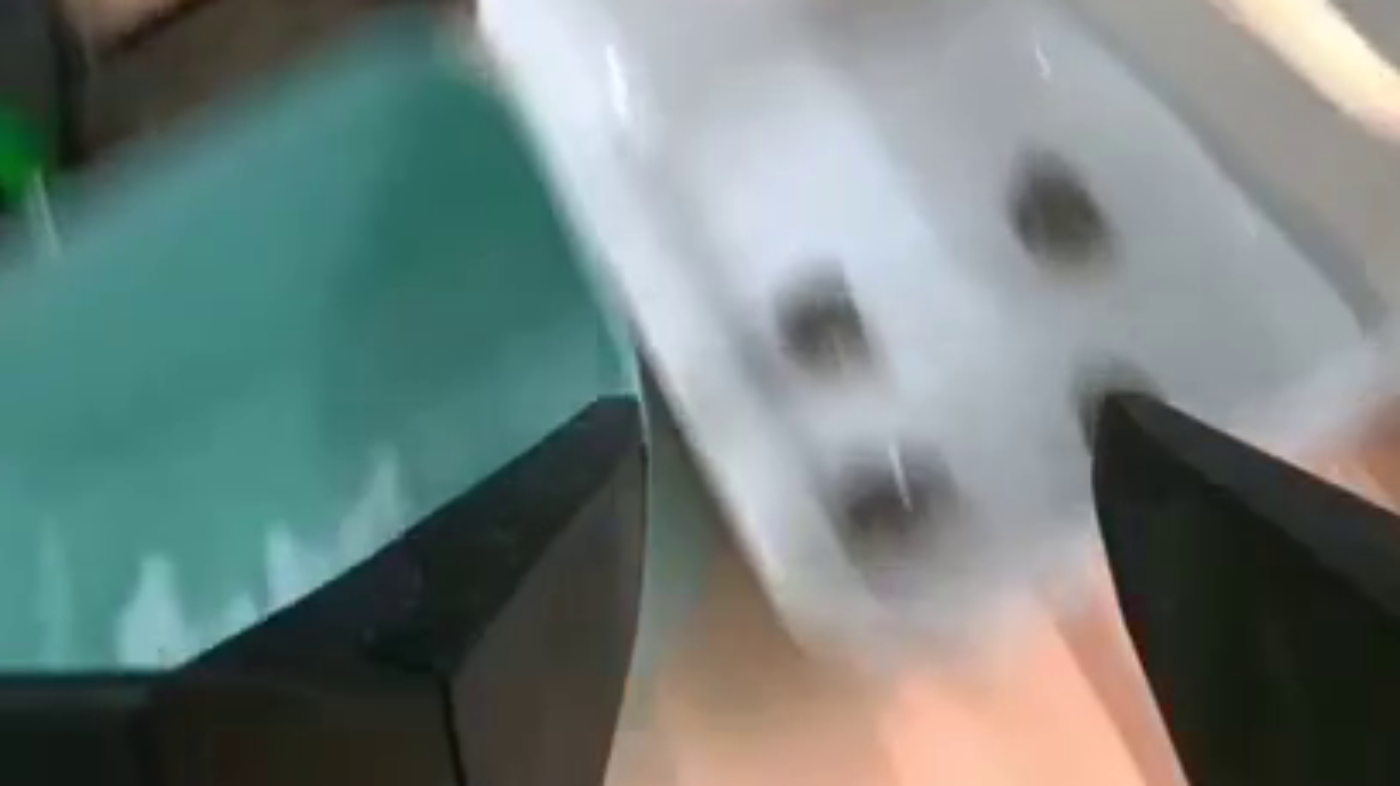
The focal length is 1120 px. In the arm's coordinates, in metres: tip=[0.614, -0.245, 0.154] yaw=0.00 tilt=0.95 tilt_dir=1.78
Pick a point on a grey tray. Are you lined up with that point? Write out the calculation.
Grey tray: pixel (698, 15)
Where the gripper would land if lowered vertically: (990, 619)
Error right in the picture ≈ -0.066 m
Error up in the picture ≈ 0.171 m
Picture right, in the arm's axes = (cos(yaw), sin(yaw)) = (cos(0.00), sin(0.00)) = (1.000, 0.000)
Picture up, in the arm's axes = (-sin(yaw), cos(yaw)) = (0.000, 1.000)
Move = error right × picture right + error up × picture up = -0.066 × (1.000, 0.000) + 0.171 × (0.000, 1.000) = (-0.066, 0.171) m
Target = tip + move = (0.614, -0.245) + (-0.066, 0.171) = (0.548, -0.074) m
Length of the move = √((-0.066)² + 0.171²) = 0.183 m
Lined up (within 0.02 m)? 0.183 ≥ 0.02, so no
